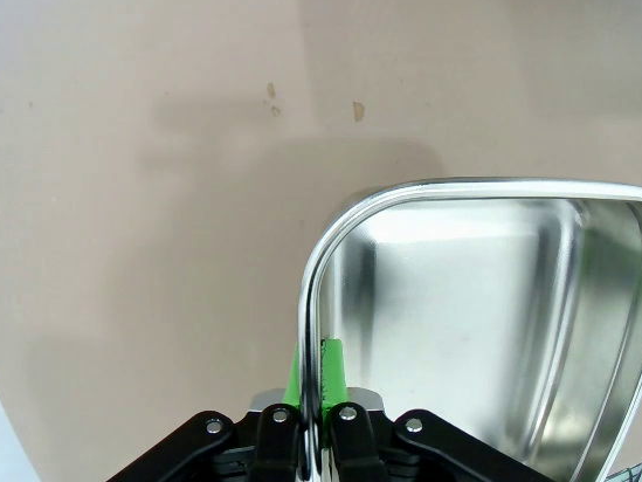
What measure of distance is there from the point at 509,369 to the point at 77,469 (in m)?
0.419

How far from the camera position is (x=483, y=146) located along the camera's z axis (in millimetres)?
275

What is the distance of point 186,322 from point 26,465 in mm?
289

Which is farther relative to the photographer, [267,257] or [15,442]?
[15,442]

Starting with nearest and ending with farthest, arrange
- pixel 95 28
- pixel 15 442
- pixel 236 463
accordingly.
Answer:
pixel 236 463 < pixel 95 28 < pixel 15 442

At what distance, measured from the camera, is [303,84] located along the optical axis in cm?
26.5

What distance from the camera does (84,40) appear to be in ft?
0.832

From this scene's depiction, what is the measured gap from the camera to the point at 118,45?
25.6 centimetres

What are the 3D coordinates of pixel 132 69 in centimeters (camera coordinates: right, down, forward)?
(-13.1, -12.0, 26.0)

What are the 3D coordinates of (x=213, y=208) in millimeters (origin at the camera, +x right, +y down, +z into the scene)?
(-73, -22, 283)

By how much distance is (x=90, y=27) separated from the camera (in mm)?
252

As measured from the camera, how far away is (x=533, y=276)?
10.71 inches

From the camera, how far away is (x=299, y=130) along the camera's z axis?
27.2cm

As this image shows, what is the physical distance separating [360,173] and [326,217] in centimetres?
3.7

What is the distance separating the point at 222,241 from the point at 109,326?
0.120 metres

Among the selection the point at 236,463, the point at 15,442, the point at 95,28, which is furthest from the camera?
the point at 15,442

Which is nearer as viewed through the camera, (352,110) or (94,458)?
(352,110)

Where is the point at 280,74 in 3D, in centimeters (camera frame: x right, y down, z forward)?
(-2.7, -10.9, 26.4)

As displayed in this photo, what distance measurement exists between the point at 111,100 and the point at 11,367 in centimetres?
26.3

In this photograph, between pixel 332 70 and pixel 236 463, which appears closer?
pixel 236 463

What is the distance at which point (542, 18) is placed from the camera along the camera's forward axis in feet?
0.830

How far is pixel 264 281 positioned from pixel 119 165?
13.3 cm

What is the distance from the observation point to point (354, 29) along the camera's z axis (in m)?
0.258
